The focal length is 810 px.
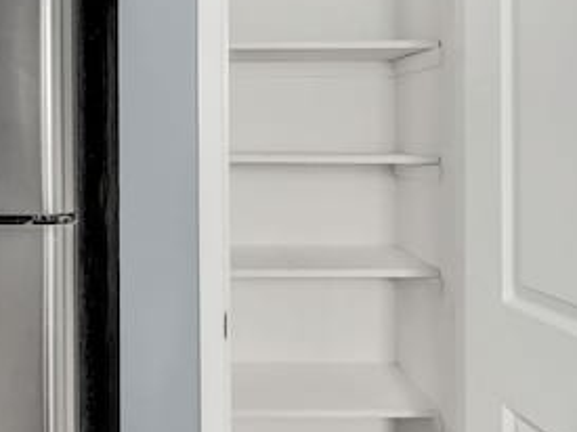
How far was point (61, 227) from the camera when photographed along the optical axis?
1.20 metres

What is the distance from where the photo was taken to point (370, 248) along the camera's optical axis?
8.87 feet

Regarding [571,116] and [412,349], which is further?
[412,349]

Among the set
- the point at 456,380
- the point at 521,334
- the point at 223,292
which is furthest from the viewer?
the point at 456,380

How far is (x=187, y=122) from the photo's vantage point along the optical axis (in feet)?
5.37

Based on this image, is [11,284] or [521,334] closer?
[11,284]

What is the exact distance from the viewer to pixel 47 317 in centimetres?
120

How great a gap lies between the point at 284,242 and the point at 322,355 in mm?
387

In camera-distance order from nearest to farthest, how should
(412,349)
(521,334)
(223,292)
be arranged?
(521,334) → (223,292) → (412,349)

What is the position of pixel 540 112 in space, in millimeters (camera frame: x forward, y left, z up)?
(1330, -383, 164)

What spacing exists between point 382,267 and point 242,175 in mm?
563

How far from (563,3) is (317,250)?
1.50m

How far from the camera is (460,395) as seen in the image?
2.03m

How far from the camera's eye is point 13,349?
1.20 meters

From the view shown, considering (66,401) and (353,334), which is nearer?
(66,401)

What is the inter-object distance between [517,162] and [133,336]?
800mm

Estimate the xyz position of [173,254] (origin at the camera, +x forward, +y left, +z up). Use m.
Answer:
(1.65, 0.24, -0.08)

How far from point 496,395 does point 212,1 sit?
2.99 ft

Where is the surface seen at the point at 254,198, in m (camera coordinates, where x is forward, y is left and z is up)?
(2.65, 0.11, 0.06)

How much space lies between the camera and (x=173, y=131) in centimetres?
163

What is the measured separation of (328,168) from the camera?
8.81ft

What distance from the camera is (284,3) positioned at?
260 centimetres

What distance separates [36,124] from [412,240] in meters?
1.60
